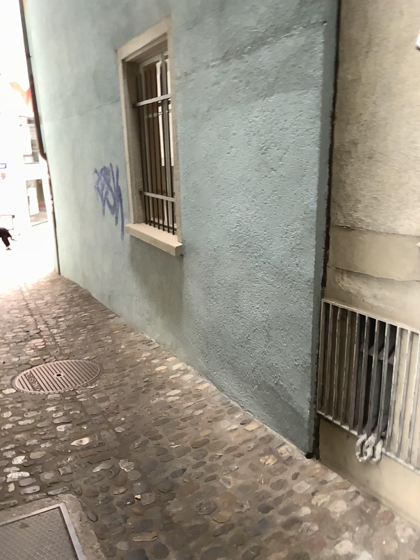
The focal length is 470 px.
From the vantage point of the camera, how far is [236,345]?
10.2 feet

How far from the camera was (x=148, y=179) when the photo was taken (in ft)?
14.4

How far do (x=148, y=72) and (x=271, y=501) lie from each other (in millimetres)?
3561

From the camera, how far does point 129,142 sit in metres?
4.58

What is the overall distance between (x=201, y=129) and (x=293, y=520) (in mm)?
2373

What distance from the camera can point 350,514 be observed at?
210 cm

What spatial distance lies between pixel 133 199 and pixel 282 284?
2553 mm

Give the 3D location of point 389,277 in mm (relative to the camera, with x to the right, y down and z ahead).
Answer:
(754, 17, 1946)

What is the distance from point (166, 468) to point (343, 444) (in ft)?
3.14

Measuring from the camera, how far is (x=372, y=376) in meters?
2.11

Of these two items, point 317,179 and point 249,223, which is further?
point 249,223

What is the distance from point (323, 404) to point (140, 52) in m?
3.20

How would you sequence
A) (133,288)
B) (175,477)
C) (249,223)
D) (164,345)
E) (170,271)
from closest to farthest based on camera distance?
1. (175,477)
2. (249,223)
3. (170,271)
4. (164,345)
5. (133,288)

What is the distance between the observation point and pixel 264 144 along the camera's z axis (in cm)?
247

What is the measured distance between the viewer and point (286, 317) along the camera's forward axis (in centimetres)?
252

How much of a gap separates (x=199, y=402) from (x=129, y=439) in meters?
0.60

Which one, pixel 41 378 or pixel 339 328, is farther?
pixel 41 378

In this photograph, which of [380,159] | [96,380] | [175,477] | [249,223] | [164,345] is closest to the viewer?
[380,159]

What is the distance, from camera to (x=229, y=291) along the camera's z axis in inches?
121

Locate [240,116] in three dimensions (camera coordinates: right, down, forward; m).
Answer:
(0.18, -0.90, 2.65)

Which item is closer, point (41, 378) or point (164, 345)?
point (41, 378)

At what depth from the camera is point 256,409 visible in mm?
2967

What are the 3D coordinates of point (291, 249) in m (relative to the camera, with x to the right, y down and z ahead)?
(0.42, -0.13, 2.39)
